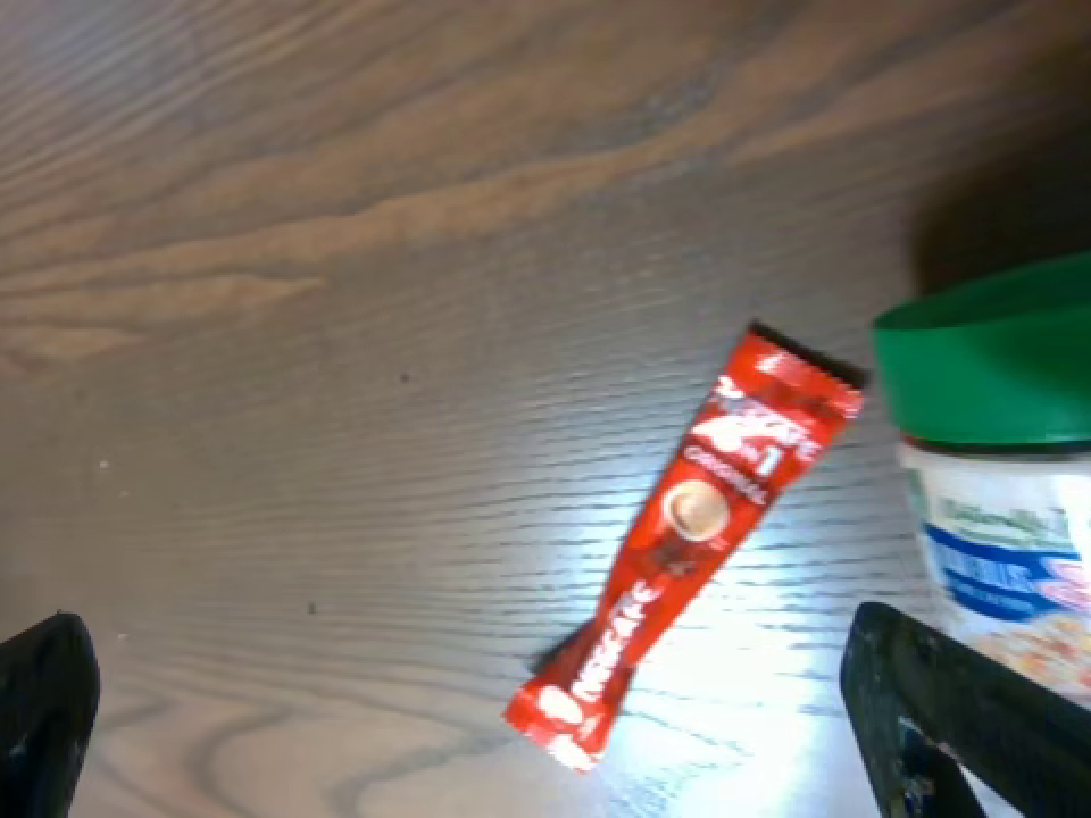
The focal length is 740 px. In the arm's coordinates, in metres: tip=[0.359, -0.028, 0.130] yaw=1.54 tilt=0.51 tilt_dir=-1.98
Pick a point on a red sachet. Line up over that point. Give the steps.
Red sachet: pixel (778, 407)
Where the gripper would land: (680, 422)
Offset right in the picture ≈ 0.026 m
Offset up in the picture ≈ 0.010 m
Picture right, in the arm's axes = (cos(yaw), sin(yaw)) = (cos(1.54), sin(1.54)) = (0.031, 1.000)
Picture up, in the arm's axes = (-sin(yaw), cos(yaw)) = (-1.000, 0.031)
Move = offset right × picture right + offset up × picture up = 0.026 × (0.031, 1.000) + 0.010 × (-1.000, 0.031) = (-0.009, 0.026) m
Target = tip + move = (0.359, -0.028) + (-0.009, 0.026) = (0.350, -0.002) m
Length of the move = √((-0.009)² + 0.026²) = 0.028 m
Already lined up (within 0.02 m)? 0.028 ≥ 0.02, so no
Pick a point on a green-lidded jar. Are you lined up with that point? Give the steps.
Green-lidded jar: pixel (1033, 360)
Where the gripper would land: (680, 422)
Offset right in the picture ≈ 0.068 m
Offset up in the picture ≈ 0.036 m
Picture right, in the arm's axes = (cos(yaw), sin(yaw)) = (cos(1.54), sin(1.54)) = (0.031, 1.000)
Picture up, in the arm's axes = (-sin(yaw), cos(yaw)) = (-1.000, 0.031)
Move = offset right × picture right + offset up × picture up = 0.068 × (0.031, 1.000) + 0.036 × (-1.000, 0.031) = (-0.034, 0.069) m
Target = tip + move = (0.359, -0.028) + (-0.034, 0.069) = (0.325, 0.041) m
Length of the move = √((-0.034)² + 0.069²) = 0.077 m
Lined up (within 0.02 m)? 0.077 ≥ 0.02, so no
